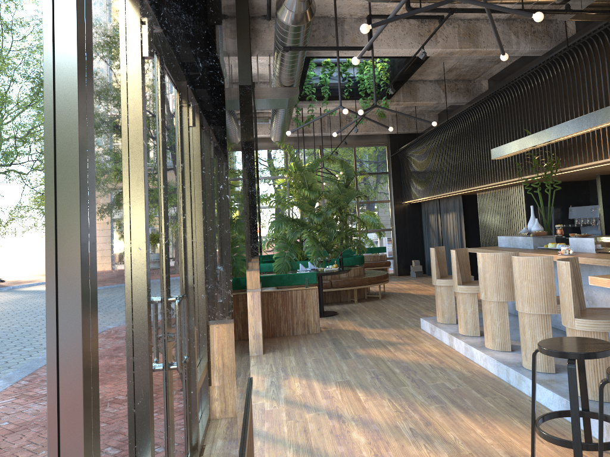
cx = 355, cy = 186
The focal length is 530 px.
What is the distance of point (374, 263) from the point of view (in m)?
14.3

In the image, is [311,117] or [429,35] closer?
[429,35]

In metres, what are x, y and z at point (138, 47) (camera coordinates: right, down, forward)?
(-0.63, -0.40, 1.52)

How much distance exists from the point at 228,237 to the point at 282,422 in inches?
118

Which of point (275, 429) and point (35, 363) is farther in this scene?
point (275, 429)

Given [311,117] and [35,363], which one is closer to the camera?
[35,363]

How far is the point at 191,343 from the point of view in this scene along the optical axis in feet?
4.86

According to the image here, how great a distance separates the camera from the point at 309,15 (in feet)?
17.3

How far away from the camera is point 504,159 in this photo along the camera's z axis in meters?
8.68

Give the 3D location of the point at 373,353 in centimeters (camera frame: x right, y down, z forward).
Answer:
(21, 191, 602)

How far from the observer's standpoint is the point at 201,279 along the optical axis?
1.50 metres

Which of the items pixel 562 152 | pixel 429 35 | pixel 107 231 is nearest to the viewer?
pixel 107 231

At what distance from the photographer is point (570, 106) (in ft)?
22.0

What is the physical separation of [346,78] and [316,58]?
99.5 inches

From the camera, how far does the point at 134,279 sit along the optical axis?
147 cm

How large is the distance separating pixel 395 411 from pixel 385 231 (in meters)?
11.0

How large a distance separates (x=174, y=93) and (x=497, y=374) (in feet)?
14.1

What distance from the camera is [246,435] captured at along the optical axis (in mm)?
1773

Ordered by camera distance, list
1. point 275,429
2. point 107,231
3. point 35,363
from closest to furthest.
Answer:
point 35,363 → point 107,231 → point 275,429

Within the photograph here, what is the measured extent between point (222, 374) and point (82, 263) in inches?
19.1

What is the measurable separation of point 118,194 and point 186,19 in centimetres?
55

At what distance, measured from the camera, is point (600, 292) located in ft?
17.3

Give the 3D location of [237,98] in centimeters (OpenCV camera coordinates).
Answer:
(-54, -40, 243)
